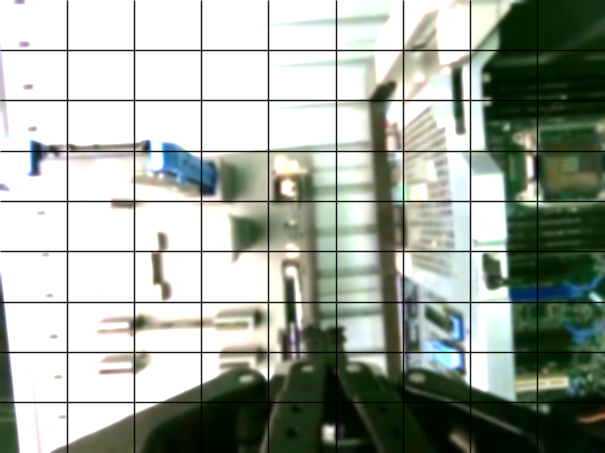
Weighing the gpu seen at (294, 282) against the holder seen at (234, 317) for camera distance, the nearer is the gpu.
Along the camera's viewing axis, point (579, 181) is 339 millimeters out.
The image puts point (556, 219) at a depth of 340 millimeters.
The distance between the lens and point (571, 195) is 340 millimeters.
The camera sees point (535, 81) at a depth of 337 millimeters.
